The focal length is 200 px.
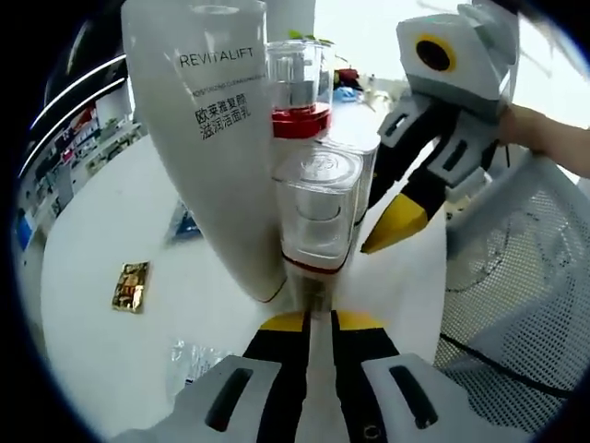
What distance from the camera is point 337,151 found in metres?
0.070

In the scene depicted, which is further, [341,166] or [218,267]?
[218,267]

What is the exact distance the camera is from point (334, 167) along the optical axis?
0.063 meters

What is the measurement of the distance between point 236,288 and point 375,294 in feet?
0.389

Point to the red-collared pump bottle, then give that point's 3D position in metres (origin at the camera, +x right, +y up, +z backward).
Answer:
(297, 88), at (-0.008, 0.063, -0.073)

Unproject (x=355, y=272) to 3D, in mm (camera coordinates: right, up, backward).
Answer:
(36, -40, -167)

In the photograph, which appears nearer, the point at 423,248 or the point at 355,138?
the point at 355,138

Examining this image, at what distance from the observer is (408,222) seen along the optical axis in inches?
4.01

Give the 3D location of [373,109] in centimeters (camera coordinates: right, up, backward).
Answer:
(23.2, 46.0, -63.8)

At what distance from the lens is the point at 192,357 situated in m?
0.104

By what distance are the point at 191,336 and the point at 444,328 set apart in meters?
0.219

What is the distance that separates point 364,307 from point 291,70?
0.163 m

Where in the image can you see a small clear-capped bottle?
[316, 217]

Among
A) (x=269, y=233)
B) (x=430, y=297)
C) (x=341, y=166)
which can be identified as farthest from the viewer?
(x=430, y=297)

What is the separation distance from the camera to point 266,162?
0.230 ft

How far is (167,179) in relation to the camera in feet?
0.917

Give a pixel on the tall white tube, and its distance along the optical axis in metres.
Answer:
[217,138], 0.047 metres

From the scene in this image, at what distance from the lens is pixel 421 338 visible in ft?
0.401

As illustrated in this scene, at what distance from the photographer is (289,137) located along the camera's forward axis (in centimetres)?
8.2

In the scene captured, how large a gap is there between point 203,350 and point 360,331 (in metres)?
0.121
